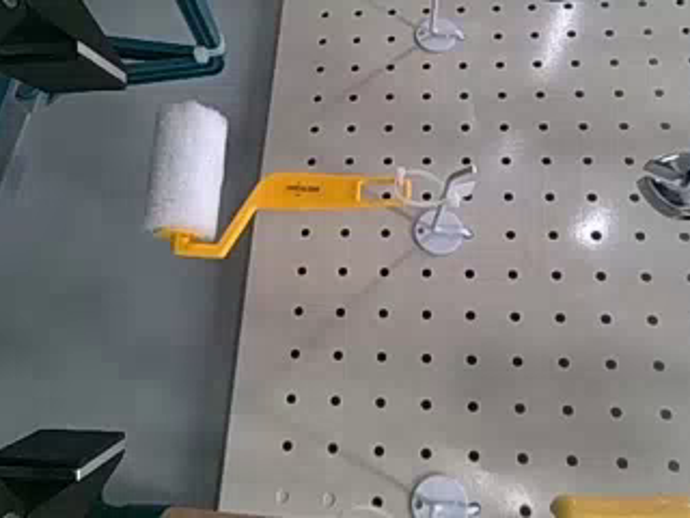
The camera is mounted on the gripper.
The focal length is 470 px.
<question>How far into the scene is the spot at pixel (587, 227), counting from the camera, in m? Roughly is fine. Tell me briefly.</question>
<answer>The depth of the spot at pixel (587, 227) is 0.32 m.</answer>
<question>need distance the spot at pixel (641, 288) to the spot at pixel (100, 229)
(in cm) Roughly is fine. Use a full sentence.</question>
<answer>The segment joining the spot at pixel (641, 288) and the spot at pixel (100, 229) has a length of 41 cm.</answer>
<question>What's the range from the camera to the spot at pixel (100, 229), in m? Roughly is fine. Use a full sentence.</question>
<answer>The z-distance from the camera to the spot at pixel (100, 229) is 0.39 m.</answer>
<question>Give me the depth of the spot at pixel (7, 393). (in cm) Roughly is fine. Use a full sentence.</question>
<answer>The spot at pixel (7, 393) appears at a camera distance of 35 cm.</answer>
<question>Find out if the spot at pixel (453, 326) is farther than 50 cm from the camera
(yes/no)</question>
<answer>No.</answer>
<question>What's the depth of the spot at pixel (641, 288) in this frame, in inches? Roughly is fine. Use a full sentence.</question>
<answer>The range from the camera to the spot at pixel (641, 288) is 12 in.</answer>
